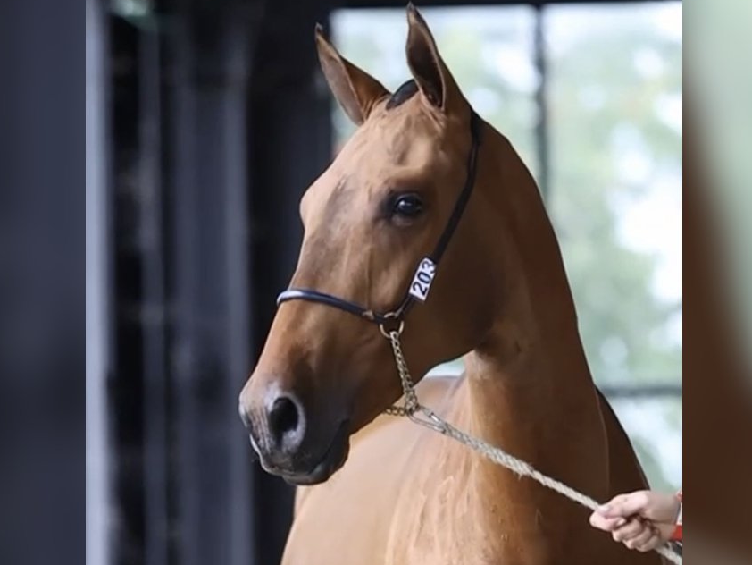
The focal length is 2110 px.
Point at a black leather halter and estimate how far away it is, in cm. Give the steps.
Location: (421, 269)
Edges: (353, 314), (480, 119)
Size in the image = √((480 − 353)² + (314 − 119)²) = 233 px
Physical size ≈ 33.1 cm
Depth = focal length × physical size ÷ size in the image = 2110 × 33.1 ÷ 233 = 299.7 cm
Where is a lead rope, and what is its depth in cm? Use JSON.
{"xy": [477, 443], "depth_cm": 307.0}
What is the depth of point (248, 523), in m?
3.28
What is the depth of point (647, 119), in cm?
297.5
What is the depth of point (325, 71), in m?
3.15
